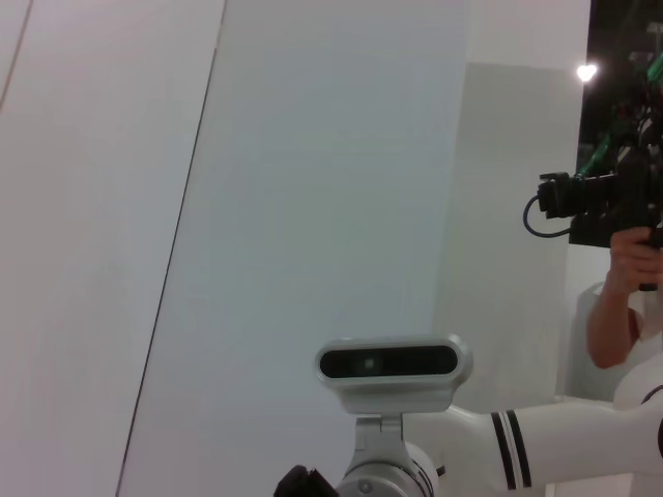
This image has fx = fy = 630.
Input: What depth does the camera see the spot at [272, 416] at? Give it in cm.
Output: 86.1
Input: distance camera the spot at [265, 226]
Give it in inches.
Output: 36.6
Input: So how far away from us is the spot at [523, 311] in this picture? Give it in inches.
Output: 75.0
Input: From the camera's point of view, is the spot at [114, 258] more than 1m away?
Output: No.
